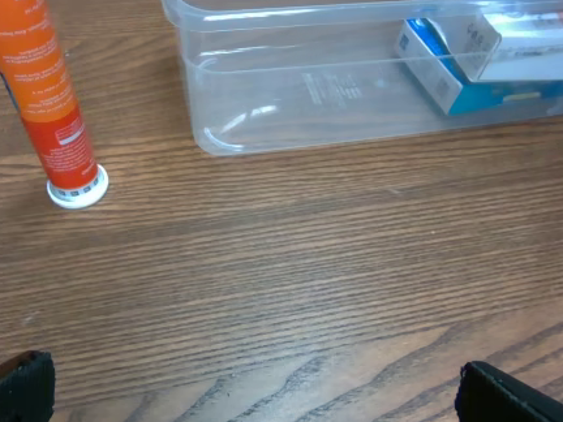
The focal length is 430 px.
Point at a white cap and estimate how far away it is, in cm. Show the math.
Pixel: (68, 198)
Opposite edges: (51, 198), (108, 180)
Apparent size = sqrt((108 - 51)**2 + (198 - 180)**2) = 60 px
True size ~ 3.3 cm
Distance = focal length * true size / apparent size = 430 * 3.3 / 60 = 23.6 cm
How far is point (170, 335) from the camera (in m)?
0.20
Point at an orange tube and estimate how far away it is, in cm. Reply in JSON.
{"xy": [11, 12], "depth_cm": 15.5}
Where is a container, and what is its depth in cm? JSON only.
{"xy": [300, 80], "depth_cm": 22.9}
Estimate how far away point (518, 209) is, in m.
0.26
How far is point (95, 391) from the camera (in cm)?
18.6
